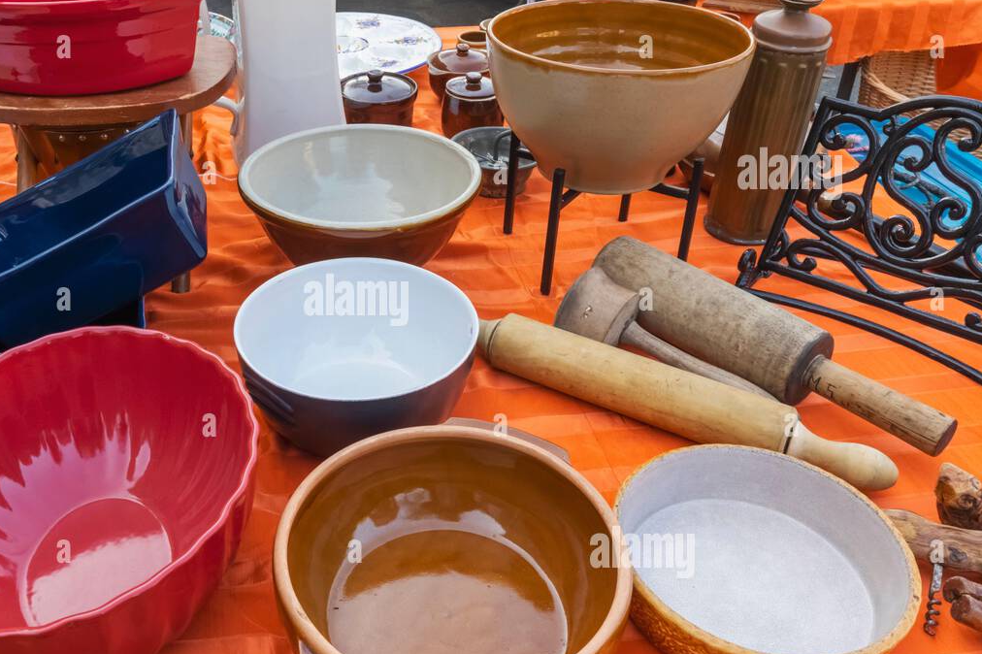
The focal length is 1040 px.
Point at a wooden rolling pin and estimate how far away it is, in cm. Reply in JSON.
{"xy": [671, 397], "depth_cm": 84.2}
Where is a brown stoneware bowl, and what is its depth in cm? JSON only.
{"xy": [449, 577], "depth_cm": 72.9}
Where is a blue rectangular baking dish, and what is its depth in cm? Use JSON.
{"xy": [83, 239], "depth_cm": 80.1}
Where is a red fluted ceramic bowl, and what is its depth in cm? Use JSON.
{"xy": [66, 506], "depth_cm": 79.8}
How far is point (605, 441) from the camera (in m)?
0.871
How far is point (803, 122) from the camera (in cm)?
101.5
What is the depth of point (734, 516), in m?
0.767
